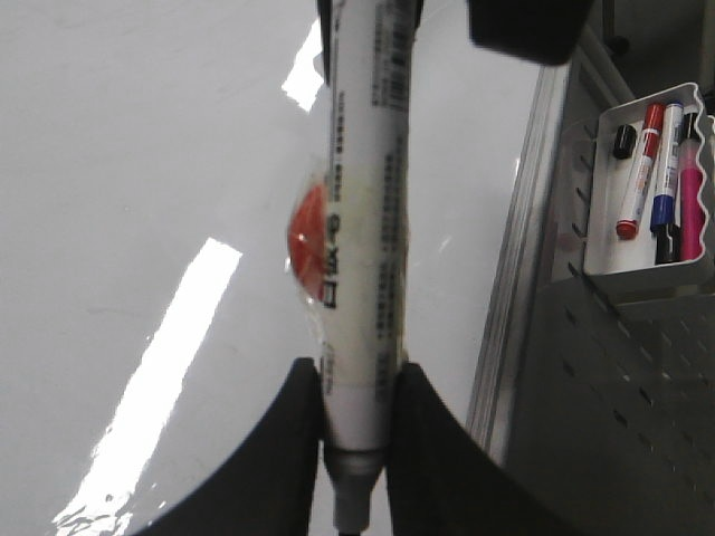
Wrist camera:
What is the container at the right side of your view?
A white tray holding markers.
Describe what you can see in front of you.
A white marker-like object with dark printing is held upright between dark gripper fingers in front of a glossy whiteboard-like surface, with a white tray of markers off to the right.
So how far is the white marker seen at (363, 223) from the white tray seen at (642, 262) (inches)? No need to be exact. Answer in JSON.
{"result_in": 16}
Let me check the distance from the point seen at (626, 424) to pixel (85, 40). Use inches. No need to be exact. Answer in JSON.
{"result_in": 19}
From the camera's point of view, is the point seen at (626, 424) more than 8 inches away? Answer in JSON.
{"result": true}
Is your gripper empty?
No, it's holding something.
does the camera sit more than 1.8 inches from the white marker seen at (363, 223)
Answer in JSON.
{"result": true}
